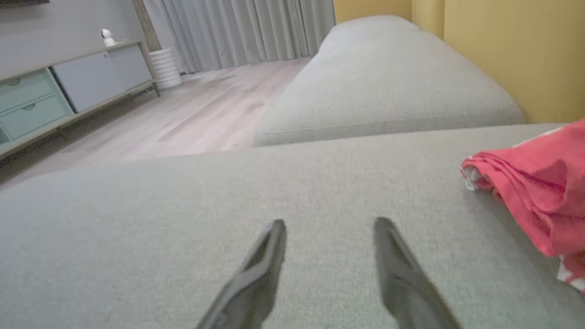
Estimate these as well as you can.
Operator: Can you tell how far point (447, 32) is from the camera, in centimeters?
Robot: Estimated at 129.3 cm.
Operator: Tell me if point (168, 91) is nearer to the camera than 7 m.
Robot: yep
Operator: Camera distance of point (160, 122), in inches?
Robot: Approximately 87.7 in.
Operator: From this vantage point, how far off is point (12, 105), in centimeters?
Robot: Depth: 187.2 cm.
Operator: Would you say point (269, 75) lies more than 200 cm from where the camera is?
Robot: yep
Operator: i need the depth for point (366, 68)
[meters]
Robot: Approximately 0.827 m.
